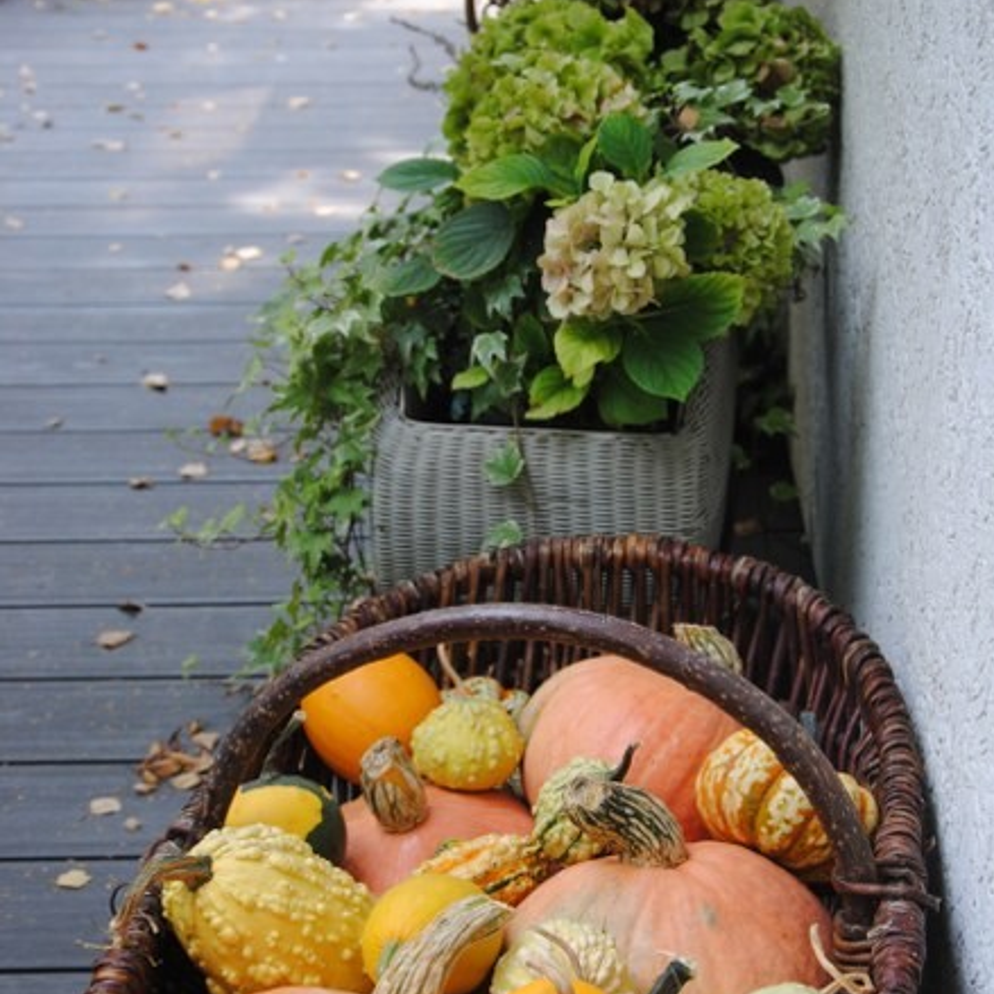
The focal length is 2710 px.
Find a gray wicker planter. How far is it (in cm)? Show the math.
Location: (553, 481)
Edges: (372, 508), (730, 453)
Size in the image = sqrt((730 - 372)^2 + (508 - 453)^2) = 362 px
Physical size ≈ 26.3 cm
Depth = focal length * physical size / size in the image = 2710 * 26.3 / 362 = 196.9 cm
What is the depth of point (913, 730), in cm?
168.6
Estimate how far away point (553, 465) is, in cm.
195.2
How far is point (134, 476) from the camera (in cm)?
261.7
